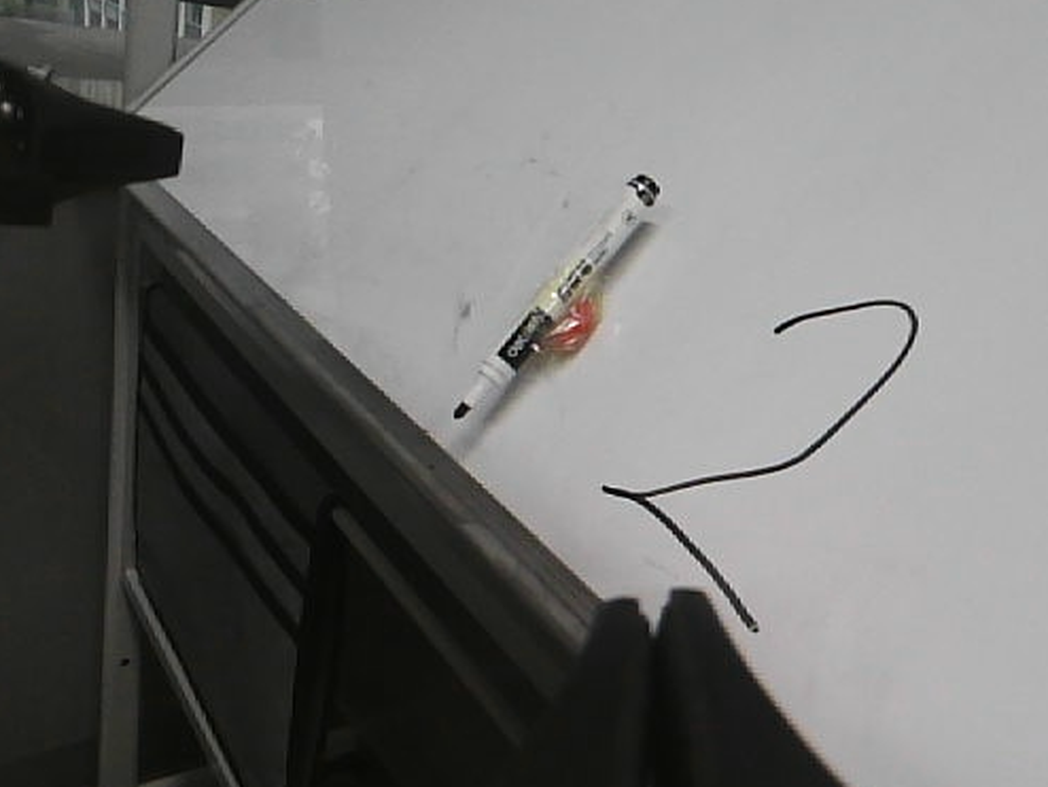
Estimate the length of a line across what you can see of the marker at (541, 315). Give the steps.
Physical size ≈ 13.7 cm
Edges: (457, 418), (653, 181)
Size in the image = sqrt((653 - 457)^2 + (418 - 181)^2) = 308 px
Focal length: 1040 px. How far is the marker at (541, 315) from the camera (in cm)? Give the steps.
Distance = focal length * physical size / size in the image = 1040 * 13.7 / 308 = 46.3 cm
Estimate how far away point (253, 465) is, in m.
0.69
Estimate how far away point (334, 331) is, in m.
0.55
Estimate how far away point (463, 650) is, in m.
0.45
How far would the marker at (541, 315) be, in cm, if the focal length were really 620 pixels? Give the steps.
Distance = focal length * physical size / size in the image = 620 * 13.7 / 308 = 27.6 cm
